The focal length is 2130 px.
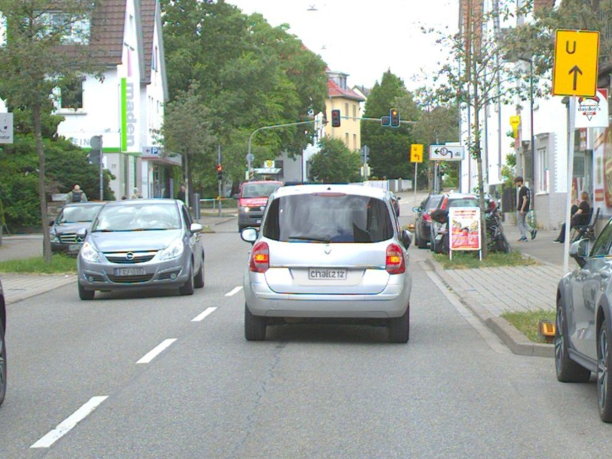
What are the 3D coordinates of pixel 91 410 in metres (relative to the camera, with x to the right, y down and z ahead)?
(-1.53, 1.28, 15.25)

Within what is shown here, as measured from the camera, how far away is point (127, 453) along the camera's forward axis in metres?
12.6

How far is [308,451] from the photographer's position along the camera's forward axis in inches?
497

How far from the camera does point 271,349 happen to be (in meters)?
20.9

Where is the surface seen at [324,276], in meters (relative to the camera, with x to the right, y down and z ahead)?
(0.18, 0.45, 20.33)

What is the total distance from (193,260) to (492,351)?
1176 cm

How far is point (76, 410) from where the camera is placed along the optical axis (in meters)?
15.3

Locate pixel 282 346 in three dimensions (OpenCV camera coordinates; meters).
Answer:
(-0.23, 1.15, 21.11)

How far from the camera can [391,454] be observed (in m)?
12.5

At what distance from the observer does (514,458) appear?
1232 cm

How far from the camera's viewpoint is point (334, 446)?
1296 centimetres

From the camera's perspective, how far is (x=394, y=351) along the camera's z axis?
2065cm

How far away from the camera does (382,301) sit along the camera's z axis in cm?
2031
